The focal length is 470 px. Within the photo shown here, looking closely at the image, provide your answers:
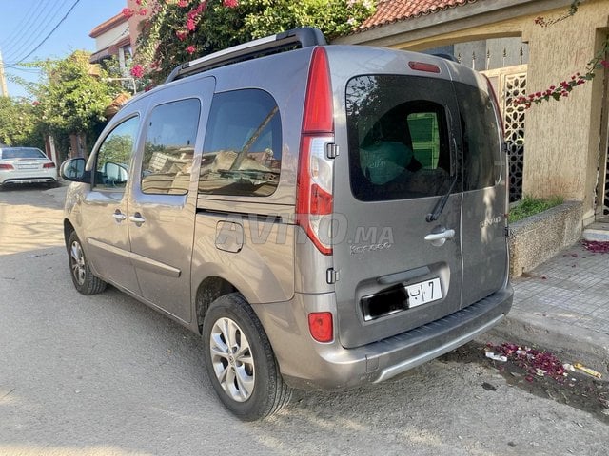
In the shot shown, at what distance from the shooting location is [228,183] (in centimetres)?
262

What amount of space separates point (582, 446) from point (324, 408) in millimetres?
1388

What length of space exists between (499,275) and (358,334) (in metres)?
1.30

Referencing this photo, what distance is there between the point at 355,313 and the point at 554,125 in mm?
4873

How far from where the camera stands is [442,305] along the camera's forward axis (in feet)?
8.77

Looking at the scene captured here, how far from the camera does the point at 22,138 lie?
25.4 m

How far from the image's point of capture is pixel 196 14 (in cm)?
834

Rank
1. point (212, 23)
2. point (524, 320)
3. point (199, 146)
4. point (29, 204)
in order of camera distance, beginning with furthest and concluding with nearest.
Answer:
point (29, 204), point (212, 23), point (524, 320), point (199, 146)

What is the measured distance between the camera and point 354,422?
8.89ft

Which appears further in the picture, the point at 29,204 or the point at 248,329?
the point at 29,204

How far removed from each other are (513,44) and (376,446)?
28.6 feet

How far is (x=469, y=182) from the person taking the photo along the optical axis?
9.16ft

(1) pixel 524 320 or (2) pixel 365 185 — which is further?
(1) pixel 524 320

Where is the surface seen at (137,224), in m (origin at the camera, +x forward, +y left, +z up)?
(3.48, 1.22, 0.02)

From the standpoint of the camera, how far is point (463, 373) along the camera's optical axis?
127 inches

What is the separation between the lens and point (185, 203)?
9.60ft

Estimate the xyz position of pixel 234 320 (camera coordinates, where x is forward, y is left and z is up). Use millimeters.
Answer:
(2645, 390, -517)

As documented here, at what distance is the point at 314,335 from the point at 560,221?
14.0 ft

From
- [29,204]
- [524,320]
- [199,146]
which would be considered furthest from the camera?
[29,204]

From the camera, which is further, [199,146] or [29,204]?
[29,204]

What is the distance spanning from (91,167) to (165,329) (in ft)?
5.41

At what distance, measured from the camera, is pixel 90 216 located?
4.29 metres

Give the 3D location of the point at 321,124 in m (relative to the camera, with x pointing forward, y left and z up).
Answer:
(2.17, -0.08, 0.47)
